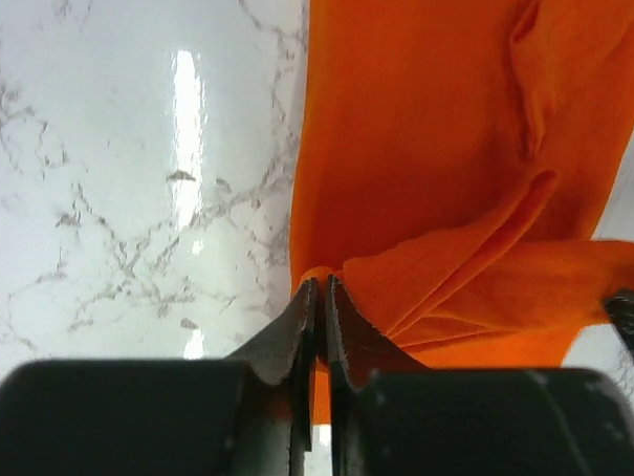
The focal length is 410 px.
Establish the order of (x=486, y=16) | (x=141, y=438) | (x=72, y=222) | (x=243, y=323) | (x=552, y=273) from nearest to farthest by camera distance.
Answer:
(x=141, y=438), (x=486, y=16), (x=552, y=273), (x=72, y=222), (x=243, y=323)

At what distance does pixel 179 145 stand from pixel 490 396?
0.621 feet

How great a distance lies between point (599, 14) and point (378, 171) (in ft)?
0.36

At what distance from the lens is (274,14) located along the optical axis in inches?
6.79

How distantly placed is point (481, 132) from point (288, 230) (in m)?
0.11

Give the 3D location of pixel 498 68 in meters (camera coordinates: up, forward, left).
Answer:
(0.073, 0.174, -0.078)

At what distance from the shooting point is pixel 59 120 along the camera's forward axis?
0.18m

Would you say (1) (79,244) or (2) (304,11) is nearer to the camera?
(2) (304,11)

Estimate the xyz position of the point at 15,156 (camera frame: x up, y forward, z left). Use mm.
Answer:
(38, 191, 140)

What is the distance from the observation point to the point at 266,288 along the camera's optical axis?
9.31 inches

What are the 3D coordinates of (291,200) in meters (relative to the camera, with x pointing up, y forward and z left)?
(0.019, 0.212, 0.013)

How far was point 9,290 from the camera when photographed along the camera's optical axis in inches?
8.81

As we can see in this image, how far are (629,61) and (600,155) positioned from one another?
0.04m

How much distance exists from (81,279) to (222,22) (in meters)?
0.15

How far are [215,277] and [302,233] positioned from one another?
60 mm

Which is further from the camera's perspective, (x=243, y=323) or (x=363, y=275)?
(x=243, y=323)

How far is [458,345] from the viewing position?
0.758 ft

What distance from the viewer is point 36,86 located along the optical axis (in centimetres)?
17.8

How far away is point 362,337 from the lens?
0.09 metres

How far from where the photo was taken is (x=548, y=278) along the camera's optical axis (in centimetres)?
18.7

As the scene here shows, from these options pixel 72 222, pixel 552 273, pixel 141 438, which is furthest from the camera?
pixel 72 222

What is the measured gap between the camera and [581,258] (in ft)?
0.61
